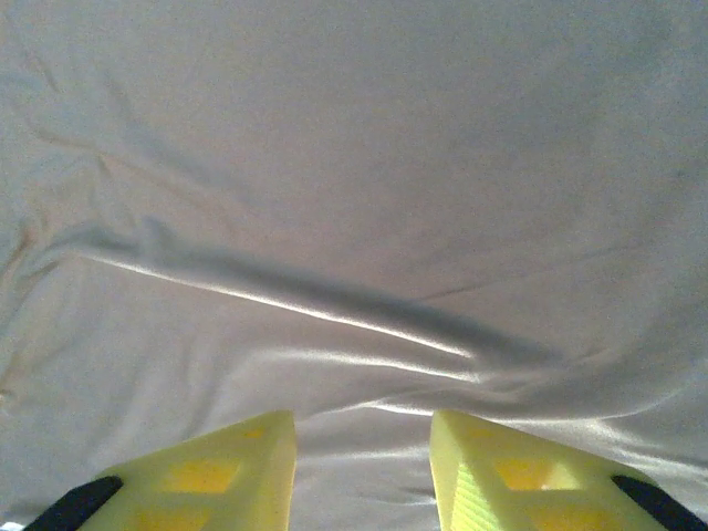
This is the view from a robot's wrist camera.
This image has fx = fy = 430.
### In the end effector's frame, what displacement reaches the fabric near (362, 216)? Give it in cm. Reply in plain English.
Looks like 0.1 cm to the right, 1.8 cm up and 8.8 cm forward.

